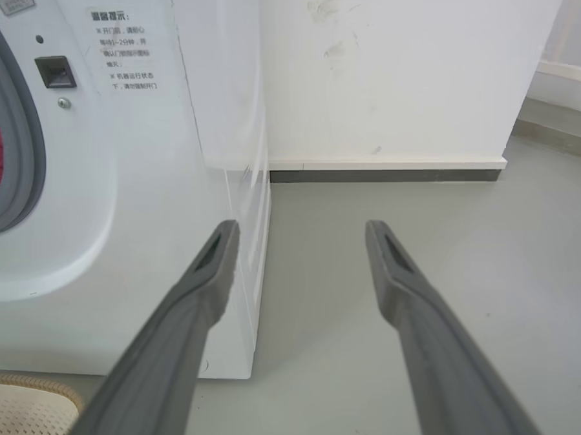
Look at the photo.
i need the depth for the dark skirting strip @ (384, 174)
(Unit: cm) No need to be exact. Return JSON.
=> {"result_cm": 95}
how far point (6, 55) from point (400, 91)
(Unit: cm) No need to be exact. Return JSON.
=> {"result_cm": 78}
Give the depth of point (150, 202) relative to the camera. (Unit: cm) No need to be exact. Return JSON.
=> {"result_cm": 28}
What is the direct line distance between the dark skirting strip @ (384, 174) and point (150, 202), in cm? No need to be exact. Return JSON.
=> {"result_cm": 80}
what's the real distance point (508, 261) to point (559, 210)
(Unit: cm) No need to be exact. Return JSON.
=> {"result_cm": 30}
Check whether point (455, 79) lies at a greater depth than point (159, 140). Return JSON.
=> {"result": true}
Determine the additional camera distance of point (559, 210) over point (6, 55). (Unit: cm) No need to be exact. Return JSON.
=> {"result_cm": 61}
